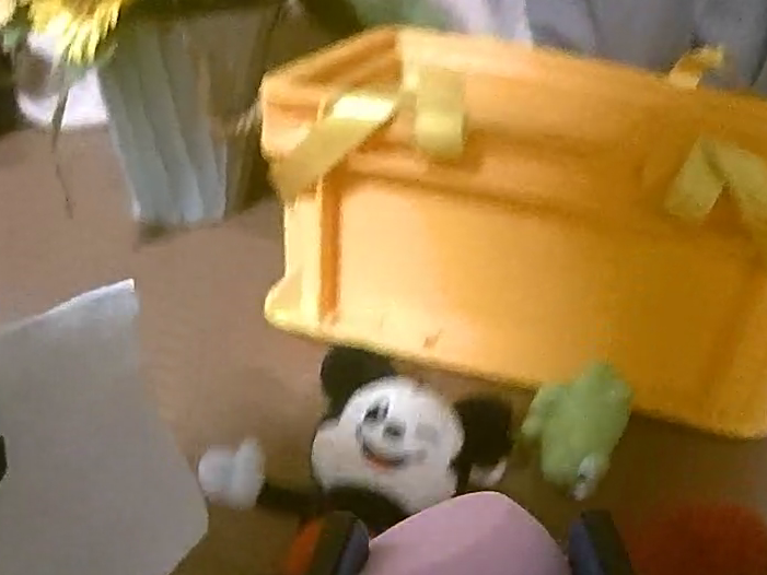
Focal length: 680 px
Coming at the green frog plush near [574, 419] from the side opposite the black-and-white mouse plush near [392, 448]: is that the left or right in the camera image?
Right
Which would less easily pass through a narrow gap, the orange bin near [525, 251] or the green frog plush near [574, 419]?
The orange bin
When sorting by increasing size, is it an error if the green frog plush near [574, 419] comes later than the orange bin near [525, 251]?
Yes
If this photo were rotated 90 degrees clockwise, would the green frog plush near [574, 419] be below or above the black-and-white mouse plush near [392, 448]?
Below
